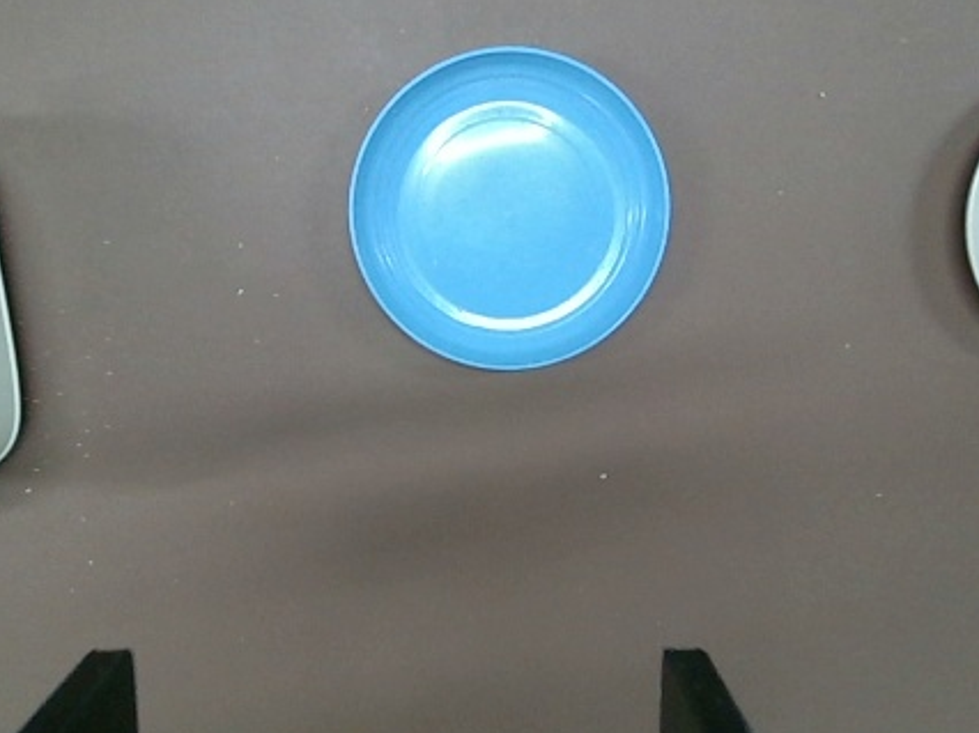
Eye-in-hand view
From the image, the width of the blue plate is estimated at 20 centimeters.
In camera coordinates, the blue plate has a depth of 57 centimeters.
